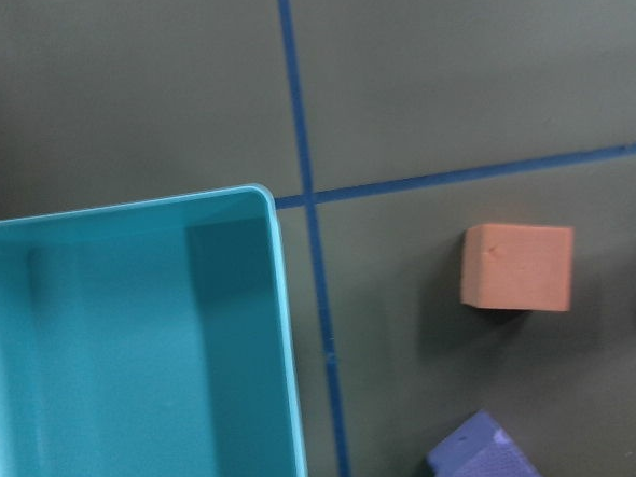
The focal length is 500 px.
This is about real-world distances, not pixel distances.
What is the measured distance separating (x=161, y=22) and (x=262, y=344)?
293 mm

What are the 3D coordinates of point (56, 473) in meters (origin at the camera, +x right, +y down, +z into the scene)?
(-0.225, 0.203, 0.426)

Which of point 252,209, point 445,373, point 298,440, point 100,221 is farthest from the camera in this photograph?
point 445,373

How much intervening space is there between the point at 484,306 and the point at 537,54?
8.80 inches

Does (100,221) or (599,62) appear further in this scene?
(599,62)

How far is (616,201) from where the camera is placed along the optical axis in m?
0.42

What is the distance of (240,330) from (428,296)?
16.1 cm

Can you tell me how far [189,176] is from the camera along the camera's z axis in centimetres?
43.4

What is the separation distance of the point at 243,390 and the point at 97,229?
0.18m

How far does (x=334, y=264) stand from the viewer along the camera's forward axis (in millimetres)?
427

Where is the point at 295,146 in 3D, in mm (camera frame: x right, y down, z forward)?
(-19, -79, 432)

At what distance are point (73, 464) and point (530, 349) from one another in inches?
15.79

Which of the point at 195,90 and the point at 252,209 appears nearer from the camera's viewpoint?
the point at 252,209

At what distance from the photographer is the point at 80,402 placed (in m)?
0.43

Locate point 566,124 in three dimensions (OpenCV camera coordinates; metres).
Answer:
(0.209, -0.096, 0.423)

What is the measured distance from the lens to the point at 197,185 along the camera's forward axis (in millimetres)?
433

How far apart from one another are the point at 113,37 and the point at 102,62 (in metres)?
0.03

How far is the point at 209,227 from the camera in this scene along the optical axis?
0.43 meters

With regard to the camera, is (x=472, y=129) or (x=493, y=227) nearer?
(x=493, y=227)

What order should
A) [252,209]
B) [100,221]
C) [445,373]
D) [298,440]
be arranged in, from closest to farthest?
[298,440], [100,221], [252,209], [445,373]

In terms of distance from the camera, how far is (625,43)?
42.3 centimetres

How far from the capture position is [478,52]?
428 millimetres

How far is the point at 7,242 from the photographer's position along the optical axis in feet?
1.29
